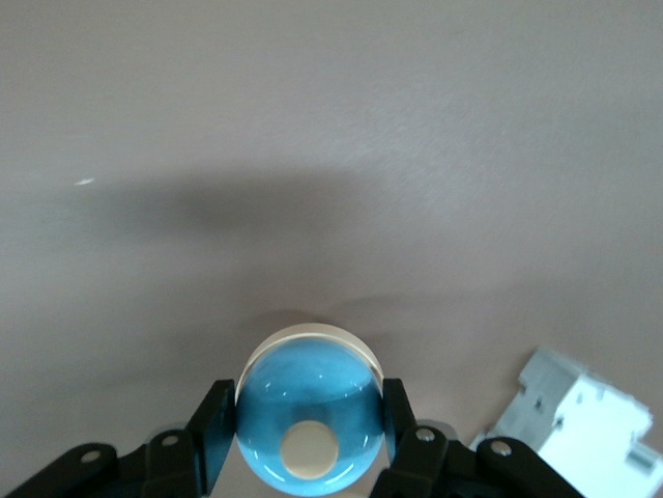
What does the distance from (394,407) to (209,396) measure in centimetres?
6.4

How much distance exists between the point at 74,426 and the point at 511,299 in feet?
0.782

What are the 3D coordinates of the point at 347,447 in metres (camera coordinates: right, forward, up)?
(0.005, 0.136, -0.067)

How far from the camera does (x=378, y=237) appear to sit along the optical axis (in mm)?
199

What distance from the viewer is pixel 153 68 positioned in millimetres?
183

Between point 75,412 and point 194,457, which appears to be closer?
point 194,457

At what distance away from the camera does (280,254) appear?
0.653 ft

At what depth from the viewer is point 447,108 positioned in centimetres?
19.1

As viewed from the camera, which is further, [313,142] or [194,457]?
[313,142]

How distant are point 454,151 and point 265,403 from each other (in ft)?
0.464

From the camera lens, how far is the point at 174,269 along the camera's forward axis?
19.8 centimetres

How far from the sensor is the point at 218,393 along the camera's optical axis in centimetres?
14.3

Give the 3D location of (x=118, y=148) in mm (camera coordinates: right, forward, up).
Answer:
(-102, 188, 48)

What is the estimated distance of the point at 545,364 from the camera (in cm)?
20.1

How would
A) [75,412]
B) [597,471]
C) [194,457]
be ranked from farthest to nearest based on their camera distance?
1. [75,412]
2. [597,471]
3. [194,457]

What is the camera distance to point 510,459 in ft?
0.328

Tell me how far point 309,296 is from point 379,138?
85 millimetres

